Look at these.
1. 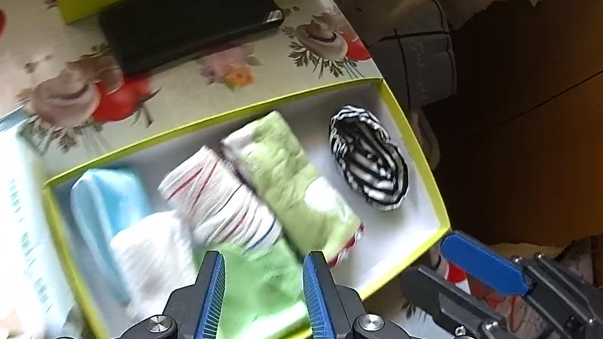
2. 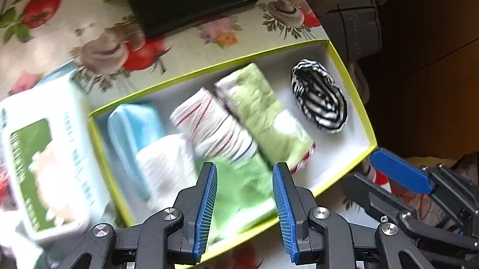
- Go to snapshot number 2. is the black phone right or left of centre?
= left
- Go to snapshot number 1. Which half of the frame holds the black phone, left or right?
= left
